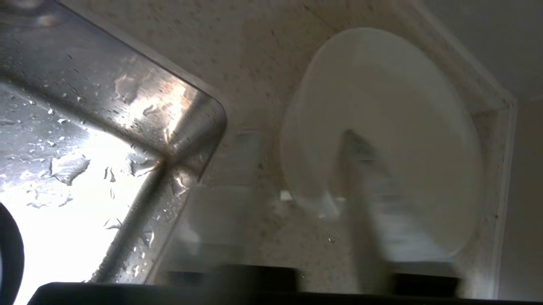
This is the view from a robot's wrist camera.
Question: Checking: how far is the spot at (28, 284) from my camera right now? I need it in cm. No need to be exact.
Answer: The camera is 24 cm from the spot at (28, 284).

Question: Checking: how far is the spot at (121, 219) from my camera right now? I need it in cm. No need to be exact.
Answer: The camera is 29 cm from the spot at (121, 219).

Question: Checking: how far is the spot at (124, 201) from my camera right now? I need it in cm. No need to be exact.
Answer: The camera is 29 cm from the spot at (124, 201).

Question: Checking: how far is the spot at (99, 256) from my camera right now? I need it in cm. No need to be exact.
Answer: The camera is 27 cm from the spot at (99, 256).

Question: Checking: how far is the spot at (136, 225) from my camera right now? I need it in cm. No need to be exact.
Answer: The camera is 29 cm from the spot at (136, 225).

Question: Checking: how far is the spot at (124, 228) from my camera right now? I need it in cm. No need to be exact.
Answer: The camera is 28 cm from the spot at (124, 228).

